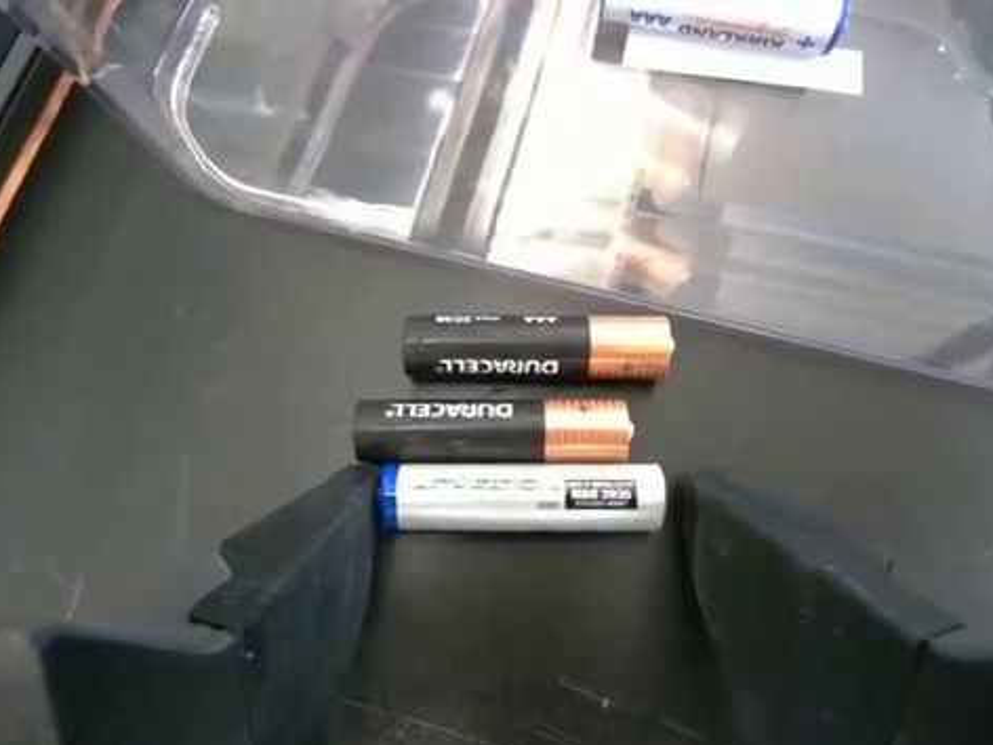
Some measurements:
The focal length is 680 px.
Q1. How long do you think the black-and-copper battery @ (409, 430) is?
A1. 4.1 cm

